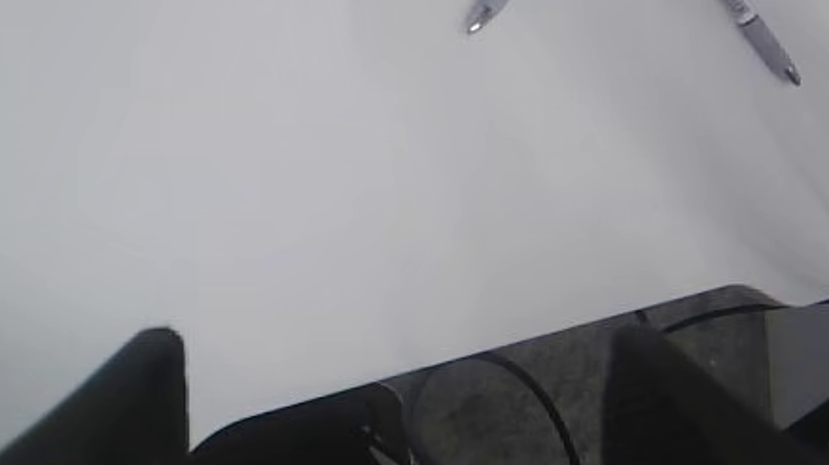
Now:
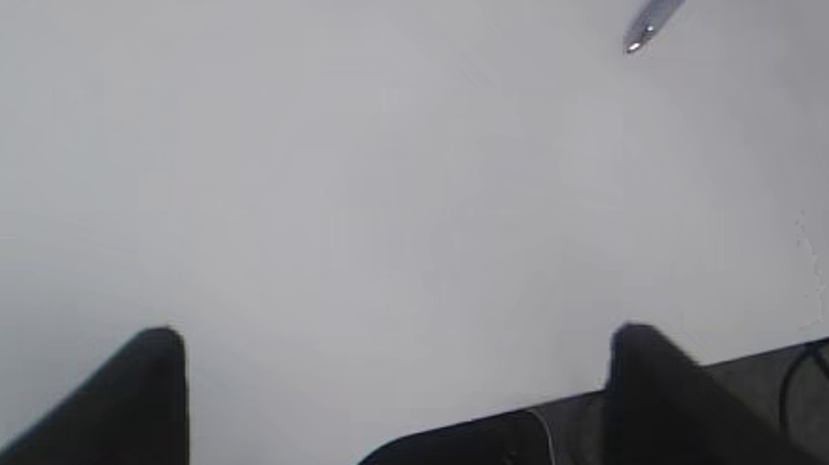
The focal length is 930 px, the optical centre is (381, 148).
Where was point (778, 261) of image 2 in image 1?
[609, 235]
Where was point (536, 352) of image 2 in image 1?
[378, 329]
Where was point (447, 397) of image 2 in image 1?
[288, 377]
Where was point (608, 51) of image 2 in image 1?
[450, 32]
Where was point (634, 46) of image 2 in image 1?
[475, 27]
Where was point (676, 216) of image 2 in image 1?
[514, 193]
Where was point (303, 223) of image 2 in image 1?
[138, 205]
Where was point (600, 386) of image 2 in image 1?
[441, 360]
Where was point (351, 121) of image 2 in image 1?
[188, 100]
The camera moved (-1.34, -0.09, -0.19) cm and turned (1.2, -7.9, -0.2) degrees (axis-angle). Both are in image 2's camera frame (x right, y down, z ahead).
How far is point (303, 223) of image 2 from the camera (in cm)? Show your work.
Match in image 1: (138, 205)
Lens distortion: small
With the camera's turn undone = (138, 205) rotated by (-1.2, 7.9, 0.2) degrees = (271, 222)
Shift in x = 271 − 303 = -32 px
Pixels from centre = 271 − 381 = -110 px
Depth = (focal length × move right − pixels from centre × move ahead) / shift = (930 × (-1.34) − (-110) × (-0.19)) / (-32) = (-1246.2 − 20.9) / (-32) = -1267.1 / (-32) = 39.6 cm
